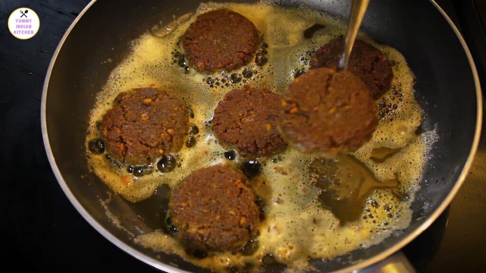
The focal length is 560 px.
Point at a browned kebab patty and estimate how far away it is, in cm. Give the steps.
Position in the image: (327, 112)
Endpoints: (280, 113), (376, 112)
Size in pixels = √((376 − 280)² + (113 − 112)²) = 96 px
True size ≈ 6.4 cm
Depth = focal length × true size / size in pixels = 560 × 6.4 / 96 = 37.3 cm
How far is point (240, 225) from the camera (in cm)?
41.9
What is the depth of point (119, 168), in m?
0.461
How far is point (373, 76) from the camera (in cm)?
47.0
